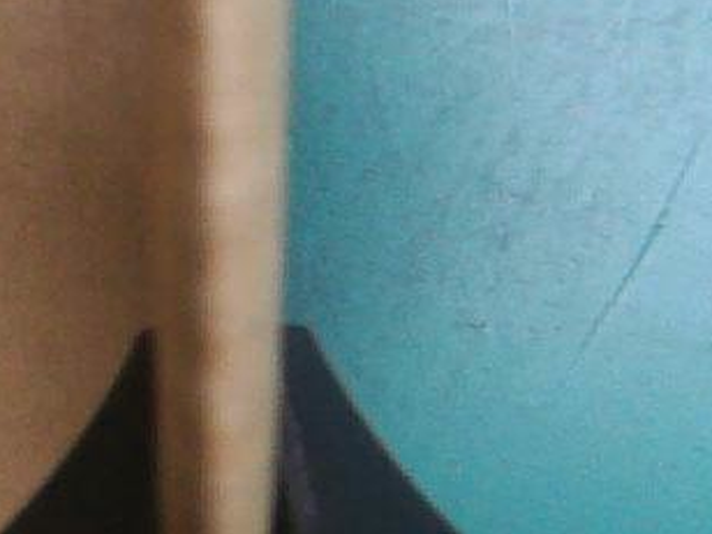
Of the two, point <15, 283> and point <438, 435>, the farther is point <438, 435>.
Relative to the camera, point <350, 95> sits at a depth of 21 centimeters.
From the viewpoint of this photo, point <632, 359> is 23 centimeters away.
